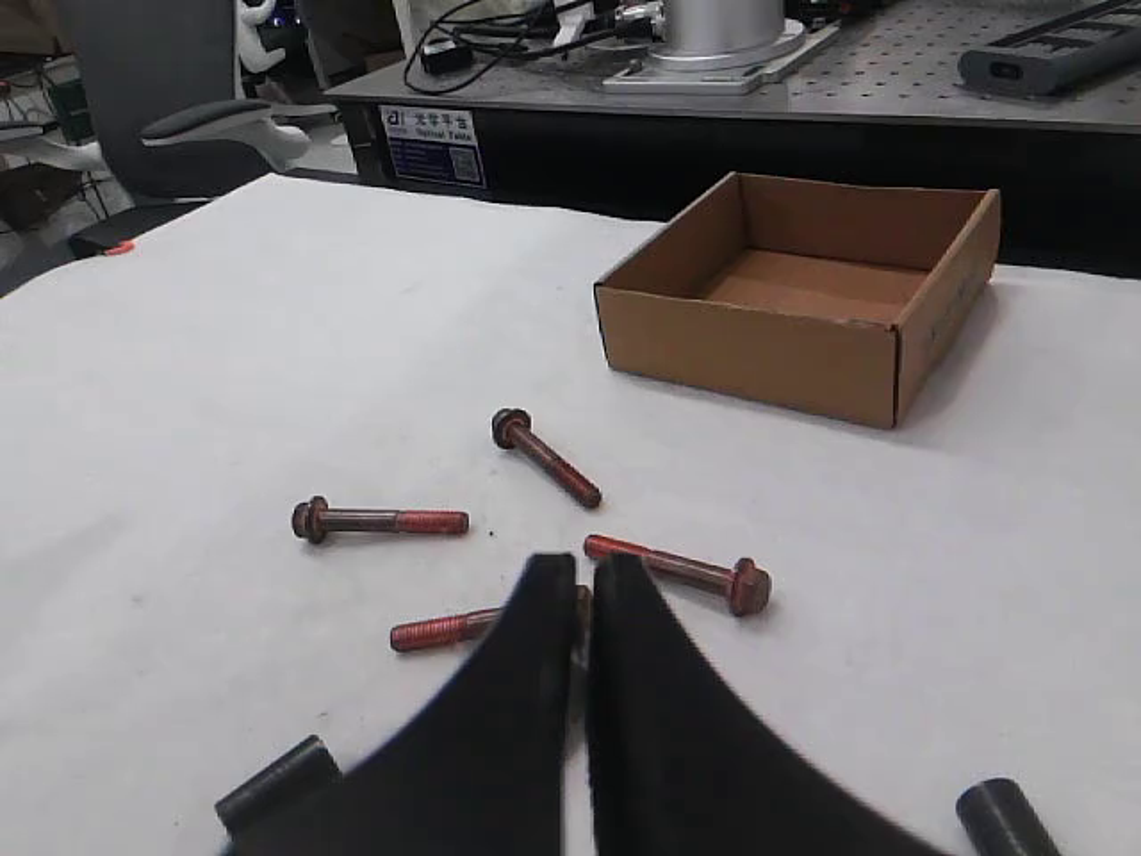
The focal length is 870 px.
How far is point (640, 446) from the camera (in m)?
0.393
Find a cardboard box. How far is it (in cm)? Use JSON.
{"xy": [806, 295], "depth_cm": 47.8}
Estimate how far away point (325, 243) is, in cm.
66.9
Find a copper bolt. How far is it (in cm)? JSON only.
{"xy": [314, 518], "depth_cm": 36.5}
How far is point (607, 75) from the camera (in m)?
0.730
